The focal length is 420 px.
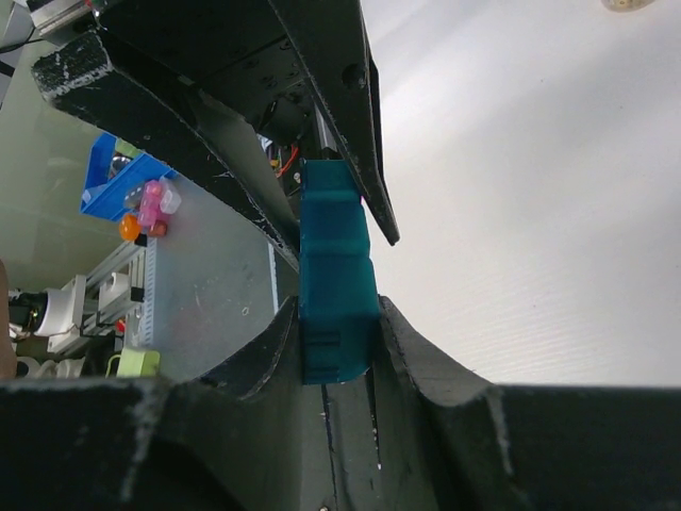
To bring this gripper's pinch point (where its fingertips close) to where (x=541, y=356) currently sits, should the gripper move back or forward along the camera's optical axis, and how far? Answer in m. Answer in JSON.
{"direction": "forward", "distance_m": 0.177}

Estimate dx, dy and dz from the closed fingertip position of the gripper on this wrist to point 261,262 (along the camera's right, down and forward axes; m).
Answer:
(-0.117, -0.011, 0.439)

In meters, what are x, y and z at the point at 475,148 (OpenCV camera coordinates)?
(0.128, -0.108, 0.409)

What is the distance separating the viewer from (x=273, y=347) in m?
0.096

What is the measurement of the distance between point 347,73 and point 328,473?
412mm

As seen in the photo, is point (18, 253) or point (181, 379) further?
point (18, 253)

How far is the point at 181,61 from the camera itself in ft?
0.416

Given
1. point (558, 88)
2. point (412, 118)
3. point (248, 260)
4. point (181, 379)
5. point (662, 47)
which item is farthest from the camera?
point (181, 379)

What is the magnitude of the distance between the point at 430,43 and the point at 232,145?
414 millimetres

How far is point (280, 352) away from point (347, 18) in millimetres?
87

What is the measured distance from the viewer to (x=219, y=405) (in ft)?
0.145

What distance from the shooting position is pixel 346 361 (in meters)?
0.129

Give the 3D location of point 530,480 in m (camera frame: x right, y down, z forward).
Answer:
(0.014, 0.017, 0.031)

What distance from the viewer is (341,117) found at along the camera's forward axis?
0.443 feet

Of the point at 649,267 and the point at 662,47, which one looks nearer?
the point at 649,267

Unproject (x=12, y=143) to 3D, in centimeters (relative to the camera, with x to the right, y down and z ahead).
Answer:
(-100.6, -34.7, 124.3)

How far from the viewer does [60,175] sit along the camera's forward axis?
1376mm

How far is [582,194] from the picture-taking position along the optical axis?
0.334 meters

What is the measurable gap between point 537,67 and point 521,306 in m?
0.224

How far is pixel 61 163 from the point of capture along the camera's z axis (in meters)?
1.350

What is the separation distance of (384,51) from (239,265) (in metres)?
0.356

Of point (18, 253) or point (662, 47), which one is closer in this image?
point (662, 47)

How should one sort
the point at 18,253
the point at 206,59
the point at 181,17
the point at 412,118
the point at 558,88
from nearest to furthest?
1. the point at 181,17
2. the point at 206,59
3. the point at 558,88
4. the point at 412,118
5. the point at 18,253

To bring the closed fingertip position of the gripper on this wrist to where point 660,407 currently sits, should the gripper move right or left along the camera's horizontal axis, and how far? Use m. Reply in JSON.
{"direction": "right", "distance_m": 0.027}

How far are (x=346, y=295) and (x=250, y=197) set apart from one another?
0.190ft

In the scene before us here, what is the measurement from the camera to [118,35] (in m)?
0.104

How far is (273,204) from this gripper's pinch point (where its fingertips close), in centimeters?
4.8
